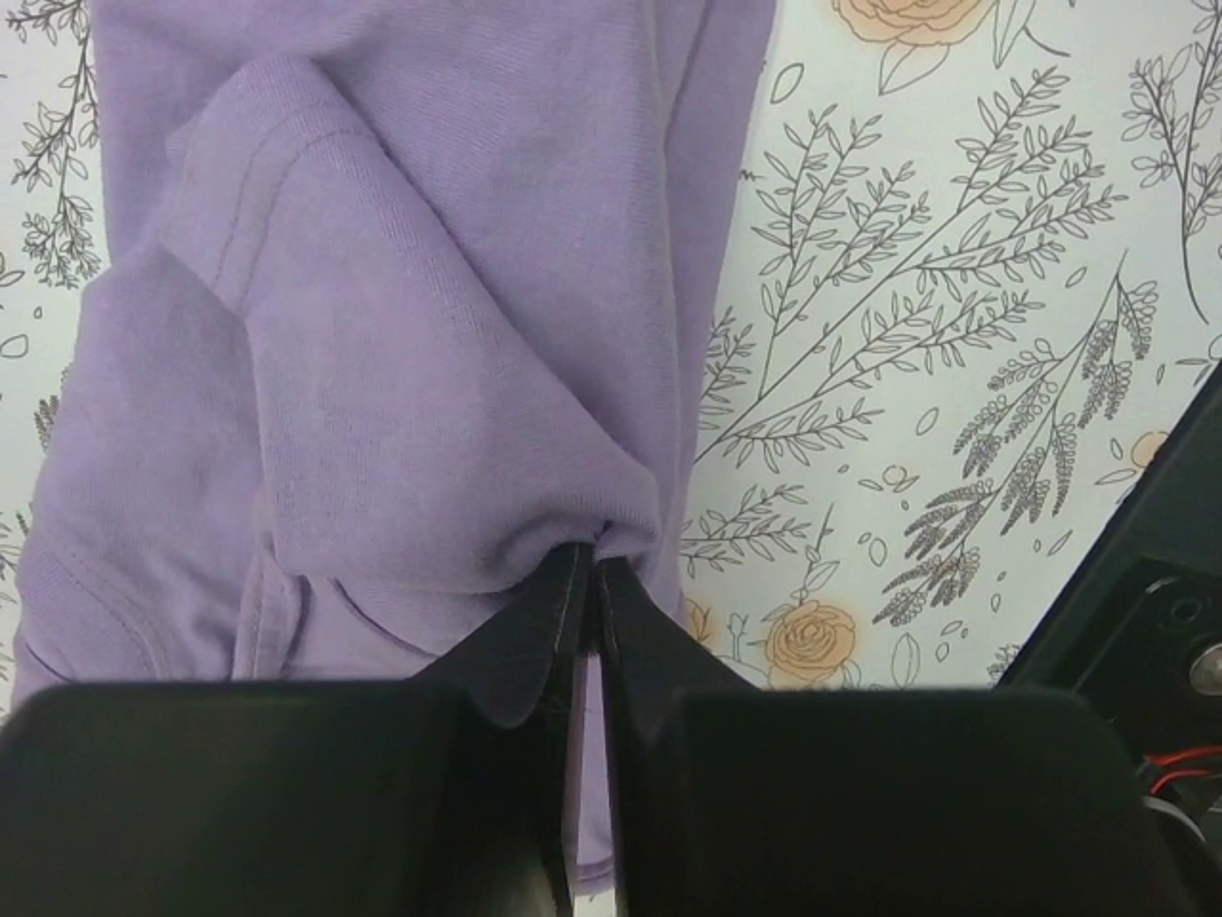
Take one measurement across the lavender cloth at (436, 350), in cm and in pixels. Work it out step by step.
True size ~ 14.8 cm
Edge pixels: (77, 350), (703, 350)
Apparent size = 703 - 77 = 626 px
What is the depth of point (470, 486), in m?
0.14
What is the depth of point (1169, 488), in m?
0.20
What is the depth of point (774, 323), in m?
0.18
